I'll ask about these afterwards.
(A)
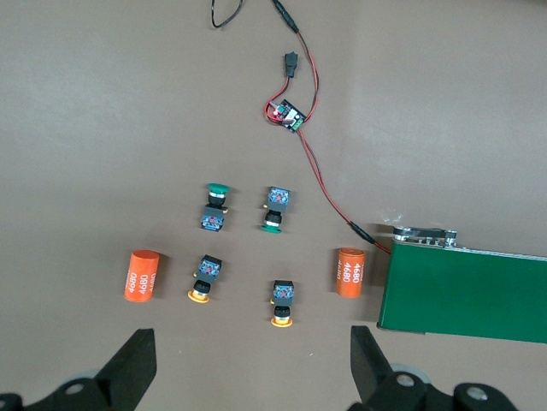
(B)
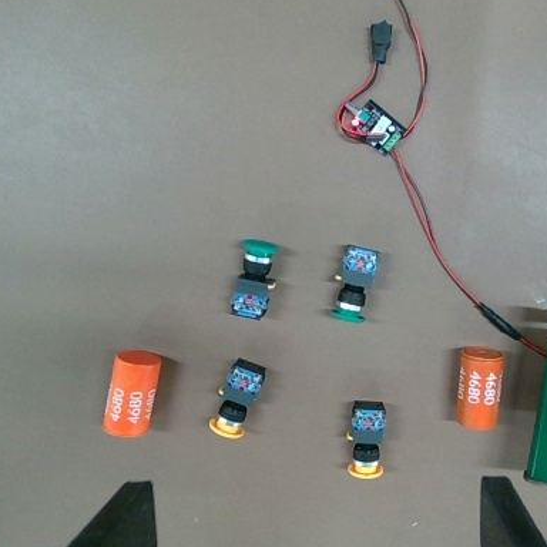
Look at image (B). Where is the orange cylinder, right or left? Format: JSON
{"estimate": "left"}
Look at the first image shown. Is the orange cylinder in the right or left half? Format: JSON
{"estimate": "left"}
